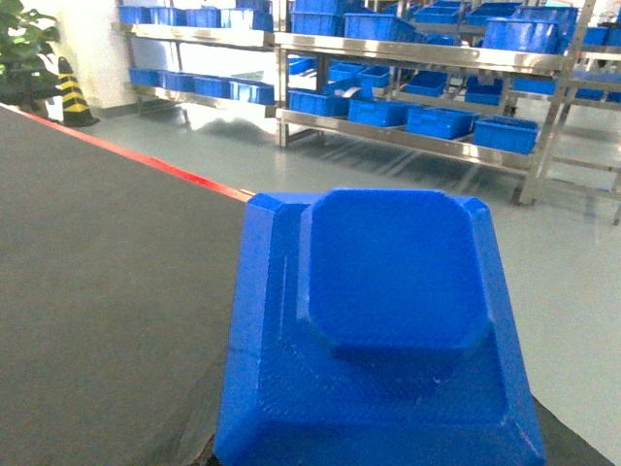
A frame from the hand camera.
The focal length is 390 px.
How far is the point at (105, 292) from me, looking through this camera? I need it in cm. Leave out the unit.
43.4
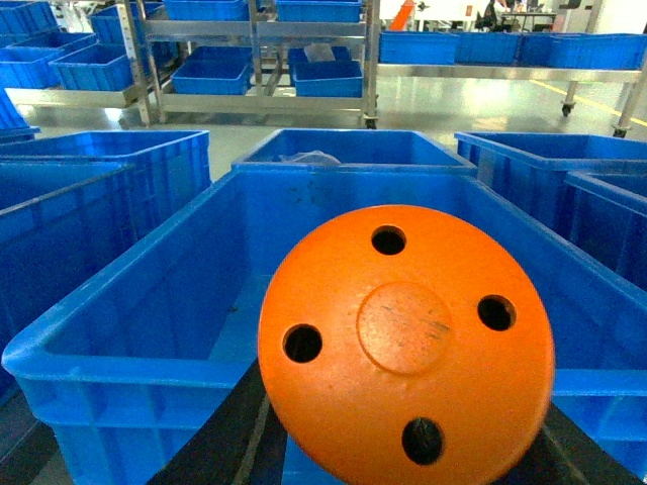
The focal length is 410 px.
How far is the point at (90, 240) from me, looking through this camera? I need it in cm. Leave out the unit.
48.9
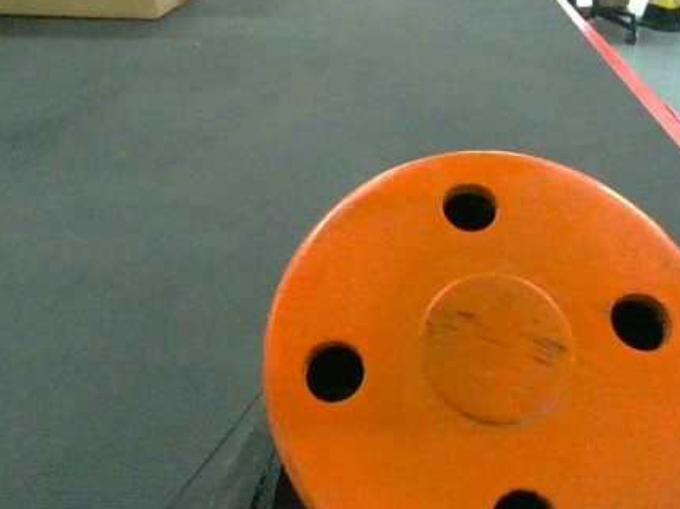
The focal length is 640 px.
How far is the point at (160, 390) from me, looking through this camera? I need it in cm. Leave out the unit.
41.8
